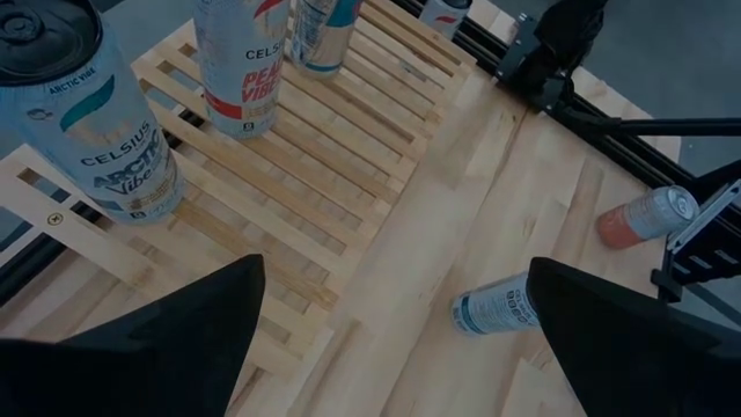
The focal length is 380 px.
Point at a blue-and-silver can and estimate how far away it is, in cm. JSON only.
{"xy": [325, 19], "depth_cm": 29.7}
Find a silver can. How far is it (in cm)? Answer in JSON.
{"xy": [492, 308], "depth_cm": 40.7}
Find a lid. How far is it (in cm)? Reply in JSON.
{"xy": [50, 28], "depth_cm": 14.3}
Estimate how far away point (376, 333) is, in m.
0.46
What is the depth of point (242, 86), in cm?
25.8
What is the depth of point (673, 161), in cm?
73.8
